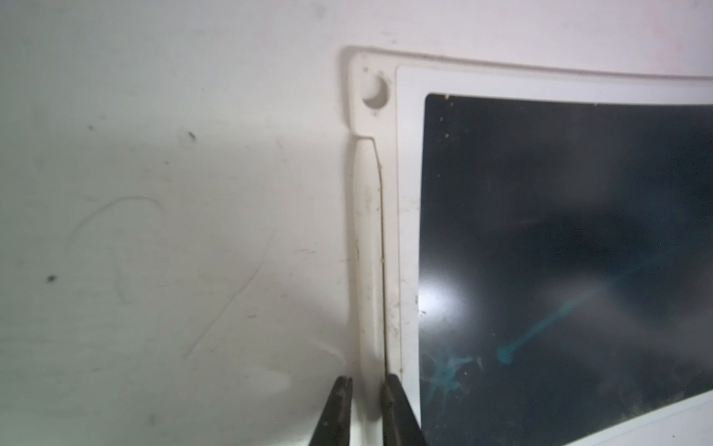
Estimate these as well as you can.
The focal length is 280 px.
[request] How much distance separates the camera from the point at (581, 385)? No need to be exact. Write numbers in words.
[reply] twelve centimetres
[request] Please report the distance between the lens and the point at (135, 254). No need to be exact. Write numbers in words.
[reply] eight centimetres
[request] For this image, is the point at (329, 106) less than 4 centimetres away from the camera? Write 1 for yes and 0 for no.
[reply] 0
